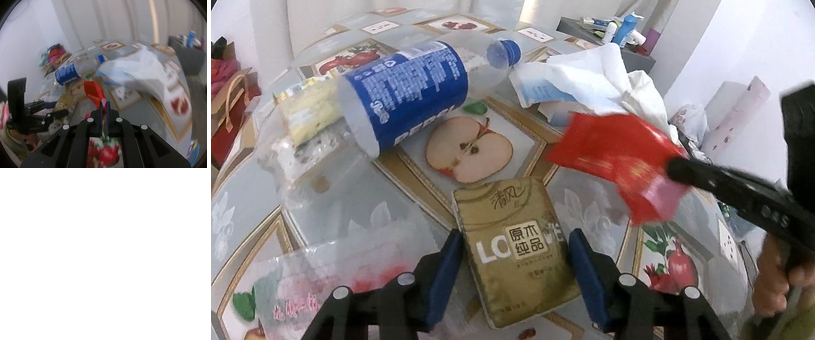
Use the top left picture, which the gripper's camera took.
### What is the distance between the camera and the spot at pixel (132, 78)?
The depth is 194 mm.

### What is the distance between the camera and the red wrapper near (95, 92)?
The depth is 150 mm.

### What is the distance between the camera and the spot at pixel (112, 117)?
The depth is 86 mm.

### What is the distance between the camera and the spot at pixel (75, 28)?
The depth is 940 mm.

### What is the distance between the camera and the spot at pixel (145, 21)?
The depth is 617 mm.

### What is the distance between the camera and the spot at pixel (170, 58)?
The depth is 250 mm.

